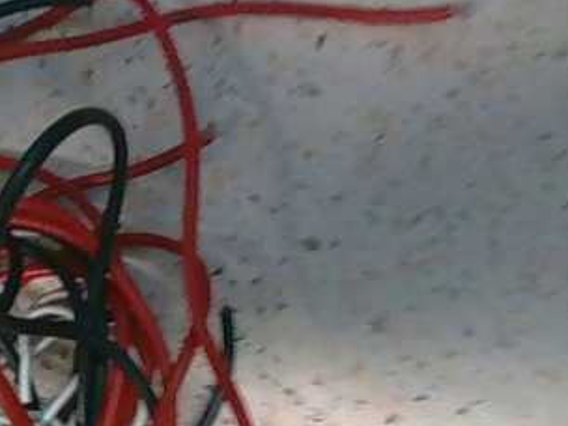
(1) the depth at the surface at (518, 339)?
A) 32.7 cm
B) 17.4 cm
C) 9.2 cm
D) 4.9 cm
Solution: B)
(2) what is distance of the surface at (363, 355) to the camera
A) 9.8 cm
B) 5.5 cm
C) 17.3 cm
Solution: C)
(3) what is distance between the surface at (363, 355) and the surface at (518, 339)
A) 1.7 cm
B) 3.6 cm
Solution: B)
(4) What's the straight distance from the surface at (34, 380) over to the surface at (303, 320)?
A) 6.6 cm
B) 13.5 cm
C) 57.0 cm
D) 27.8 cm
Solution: A)
